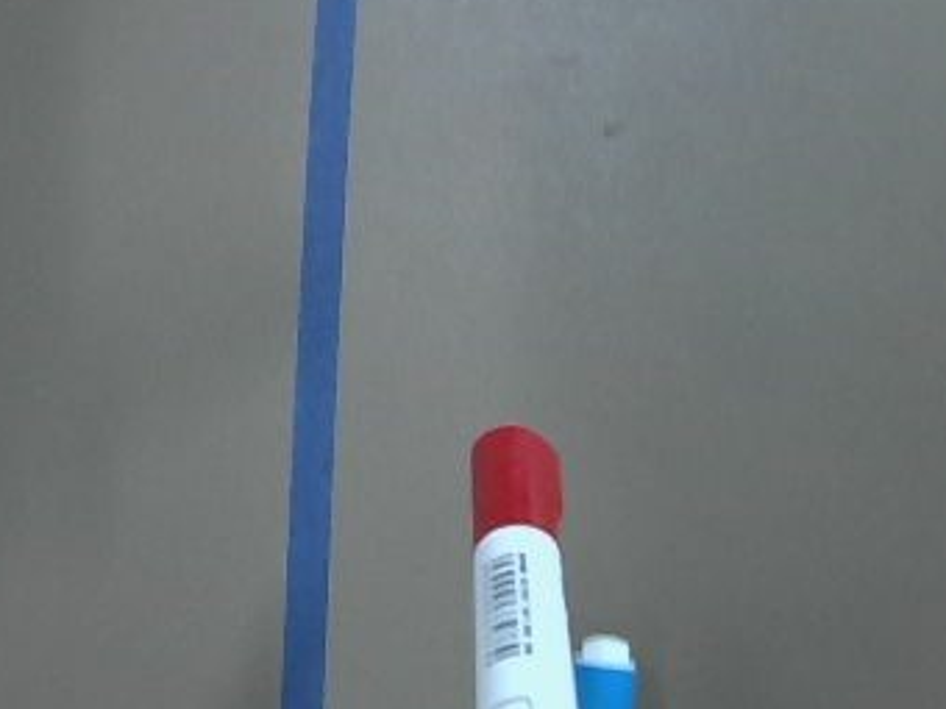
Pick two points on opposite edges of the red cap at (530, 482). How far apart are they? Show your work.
True size ≈ 1.5 cm
Edges: (475, 484), (561, 481)
Apparent size = √((561 − 475)² + (484 − 481)²) = 86 px
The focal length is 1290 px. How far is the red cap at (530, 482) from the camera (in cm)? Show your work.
Distance from the camera = focal length × true size / apparent size = 1290 × 1.5 / 86 = 22.5 cm
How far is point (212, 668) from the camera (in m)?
0.30
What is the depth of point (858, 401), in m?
0.35
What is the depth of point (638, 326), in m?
0.34
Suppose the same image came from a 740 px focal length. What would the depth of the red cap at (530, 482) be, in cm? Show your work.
Distance from the camera = focal length × true size / apparent size = 740 × 1.5 / 86 = 12.9 cm
